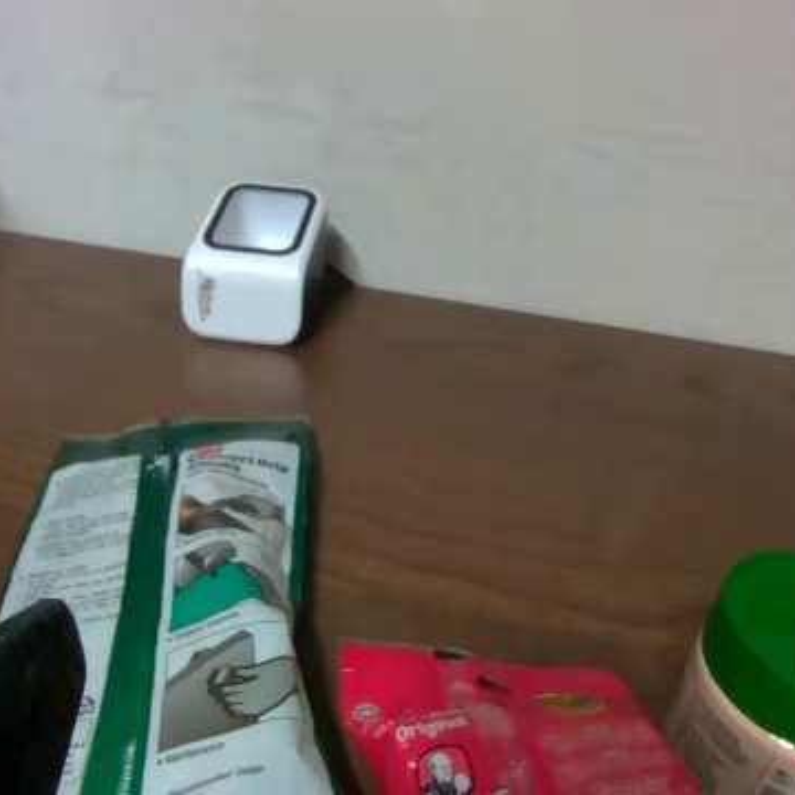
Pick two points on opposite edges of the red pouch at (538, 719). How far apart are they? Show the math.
Actual size ≈ 10.2 cm
Opposite edges: (345, 719), (645, 719)
Apparent size = 645 - 345 = 300 px
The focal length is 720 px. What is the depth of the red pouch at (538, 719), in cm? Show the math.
Depth = focal length · actual size / apparent size = 720 · 10.2 / 300 = 24.5 cm
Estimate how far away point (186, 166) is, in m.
0.623
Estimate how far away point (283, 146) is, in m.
0.597
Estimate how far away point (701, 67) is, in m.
0.506
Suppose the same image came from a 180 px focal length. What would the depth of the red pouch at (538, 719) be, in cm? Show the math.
Depth = focal length · actual size / apparent size = 180 · 10.2 / 300 = 6.1 cm
